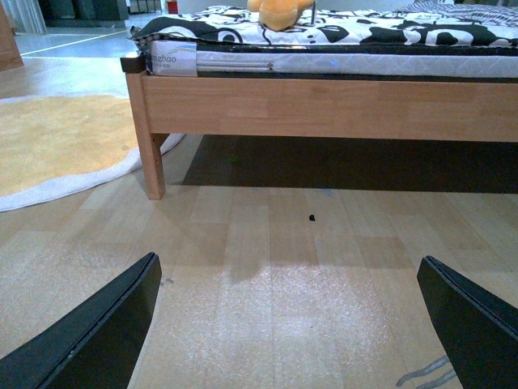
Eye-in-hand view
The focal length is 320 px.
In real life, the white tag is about 11.8 cm long.
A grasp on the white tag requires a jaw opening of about 8.3 cm.
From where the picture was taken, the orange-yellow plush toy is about 86.6 cm away.
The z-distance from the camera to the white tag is 84.0 cm.
